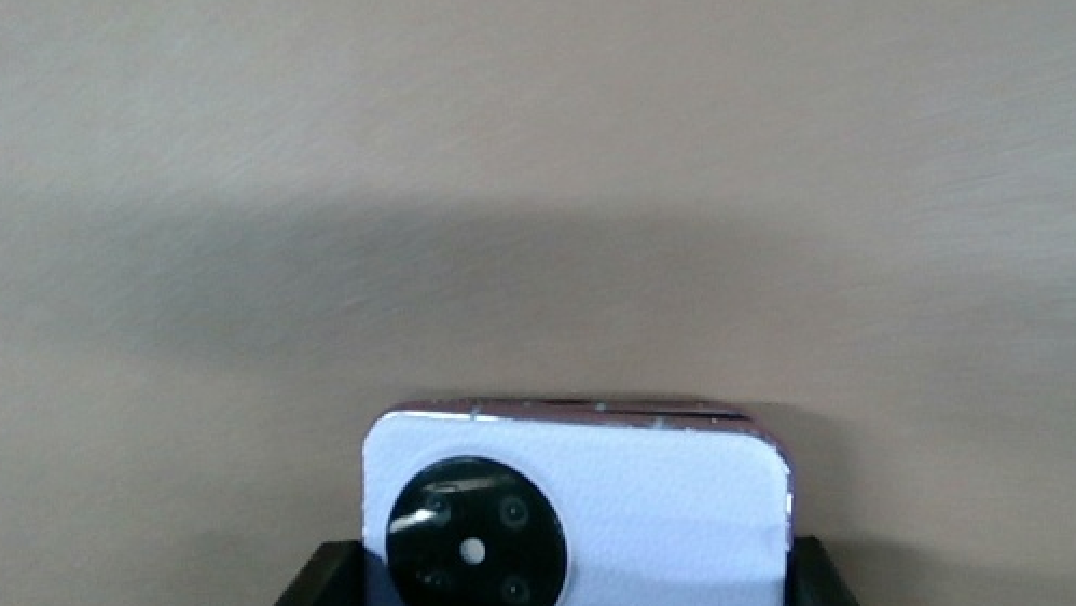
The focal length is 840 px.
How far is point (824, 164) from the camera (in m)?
0.15
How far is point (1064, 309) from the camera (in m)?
0.15
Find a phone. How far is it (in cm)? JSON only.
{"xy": [576, 579], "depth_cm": 13.3}
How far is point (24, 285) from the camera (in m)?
0.18
